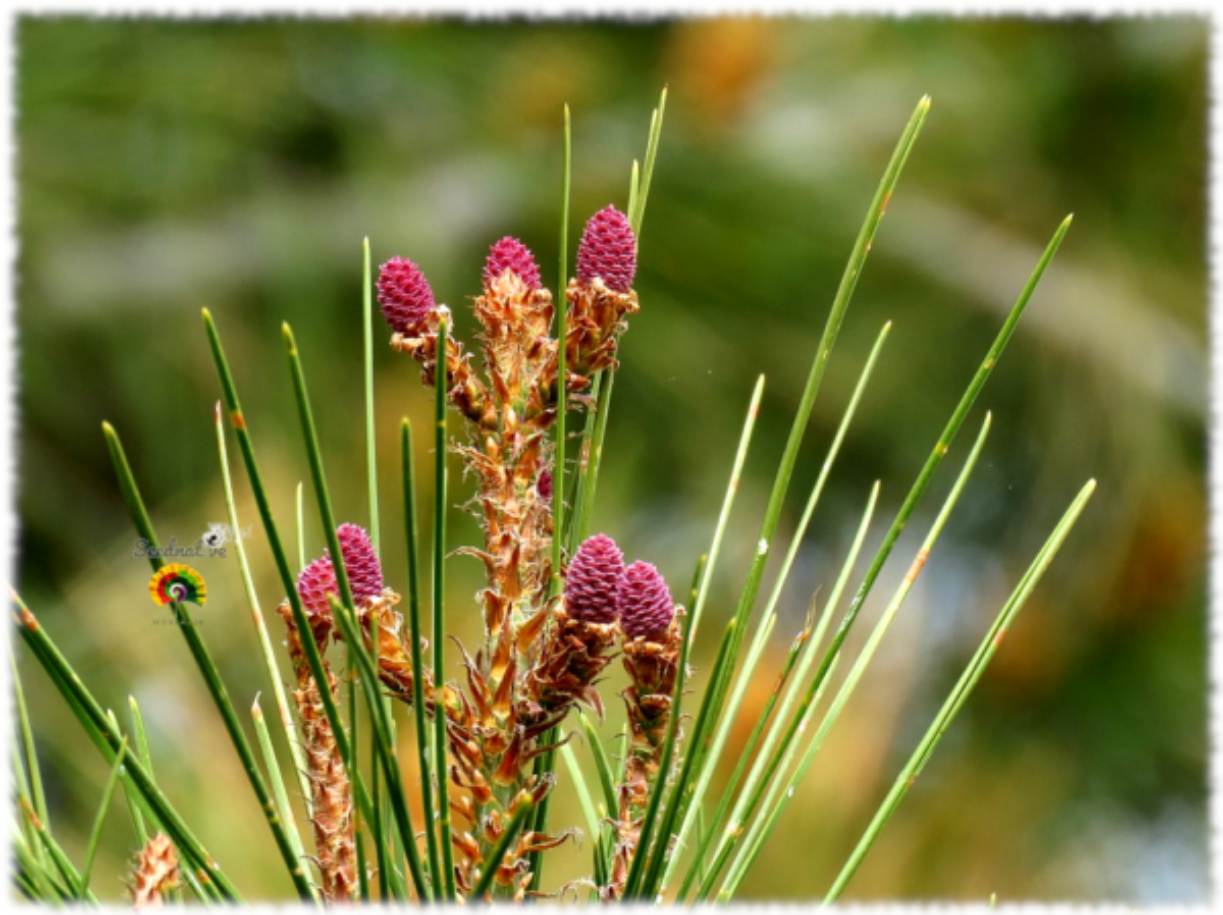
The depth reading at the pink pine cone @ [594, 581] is 29.0 cm.
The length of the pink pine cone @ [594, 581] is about 1.2 cm.
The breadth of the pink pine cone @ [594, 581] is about 0.7 cm.
